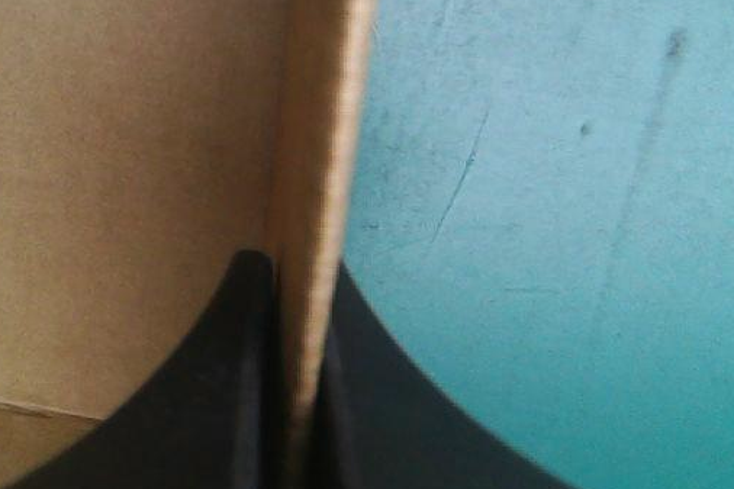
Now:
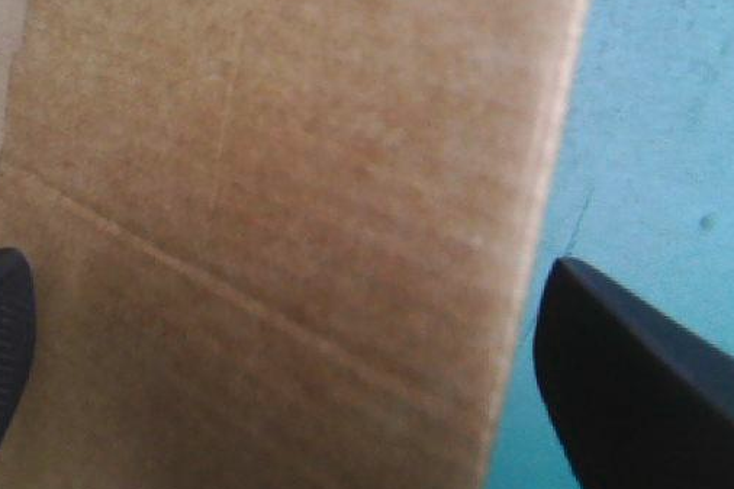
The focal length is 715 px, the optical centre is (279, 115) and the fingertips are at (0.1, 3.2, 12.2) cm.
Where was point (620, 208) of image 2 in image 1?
[513, 120]
